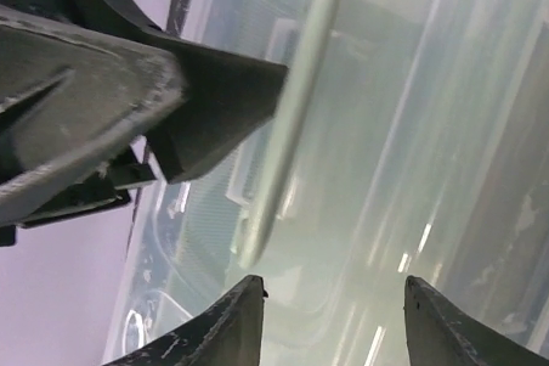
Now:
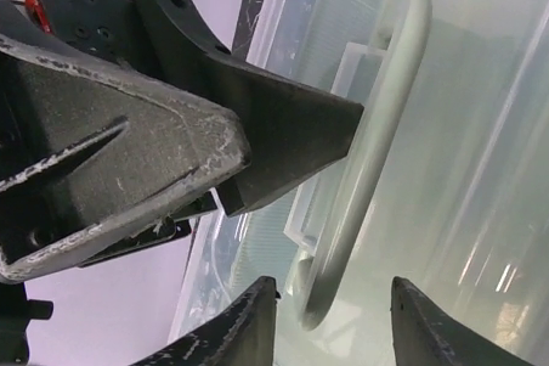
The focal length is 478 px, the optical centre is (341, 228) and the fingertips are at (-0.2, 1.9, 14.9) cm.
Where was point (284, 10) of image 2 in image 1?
out of view
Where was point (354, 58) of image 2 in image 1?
[283, 35]
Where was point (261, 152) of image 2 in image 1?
[198, 118]
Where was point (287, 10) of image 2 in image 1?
out of view
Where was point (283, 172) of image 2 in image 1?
[219, 134]
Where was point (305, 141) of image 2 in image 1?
[238, 103]
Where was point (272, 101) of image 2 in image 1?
[205, 68]
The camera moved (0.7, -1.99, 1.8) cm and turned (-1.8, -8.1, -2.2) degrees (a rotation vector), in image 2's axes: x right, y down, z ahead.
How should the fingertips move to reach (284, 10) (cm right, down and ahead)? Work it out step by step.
In image 1: out of view, so can't triangulate
Estimated depth: about 22.1 cm
Right of the camera = (x - centre x) * depth / focal length = (284 - 341) * 22.1 / 478 = -2.6 cm
Down from the camera = (y - centre y) * depth / focal length = (10 - 228) * 22.1 / 478 = -10.1 cm
From the fingertips = (right, down, depth) - fingertips = (-2.6, -10.1, 22.1) - (-0.2, 1.9, 14.9) = (-2.4, -12.0, 7.2) cm
Is that point where the fingertips would close? no
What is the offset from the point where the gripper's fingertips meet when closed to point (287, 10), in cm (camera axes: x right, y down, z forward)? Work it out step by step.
In image 1: out of view, so can't triangulate
Estimated depth: about 22.0 cm
Right of the camera = (x - centre x) * depth / focal length = (287 - 341) * 22.0 / 478 = -2.5 cm
Down from the camera = (y - centre y) * depth / focal length = (10 - 228) * 22.0 / 478 = -10.0 cm
From the fingertips = (right, down, depth) - fingertips = (-2.5, -10.0, 22.0) - (-0.2, 1.9, 14.9) = (-2.3, -11.9, 7.1) cm
Is that point where the fingertips would close? no
